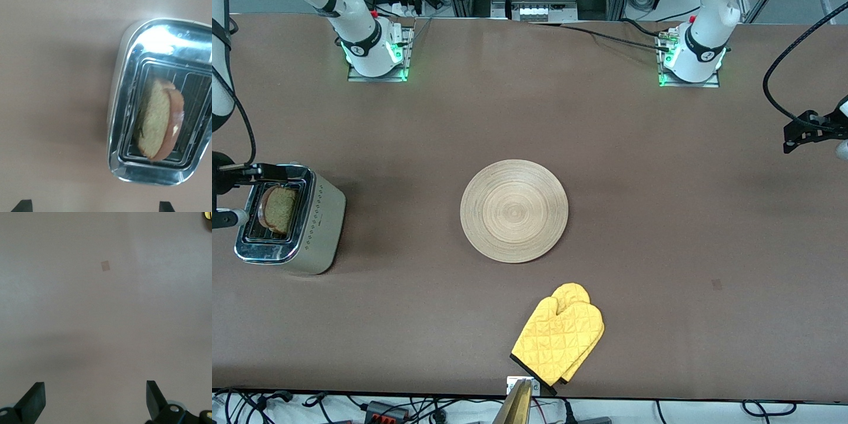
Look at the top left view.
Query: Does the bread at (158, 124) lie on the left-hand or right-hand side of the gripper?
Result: It's right for the bread at (158, 124).
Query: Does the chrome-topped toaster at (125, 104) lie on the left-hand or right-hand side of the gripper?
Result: It's right for the chrome-topped toaster at (125, 104).
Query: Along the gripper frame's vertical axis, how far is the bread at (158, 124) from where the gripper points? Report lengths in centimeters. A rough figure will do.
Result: Estimate: 5 cm up.
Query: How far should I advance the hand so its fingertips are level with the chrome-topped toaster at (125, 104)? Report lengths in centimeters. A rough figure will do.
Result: Approximately 15 cm.
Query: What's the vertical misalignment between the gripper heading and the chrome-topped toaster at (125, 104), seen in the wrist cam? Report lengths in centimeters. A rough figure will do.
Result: Roughly 8 cm up.
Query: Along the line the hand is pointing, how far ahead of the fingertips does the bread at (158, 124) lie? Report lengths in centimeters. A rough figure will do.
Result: Around 11 cm forward.
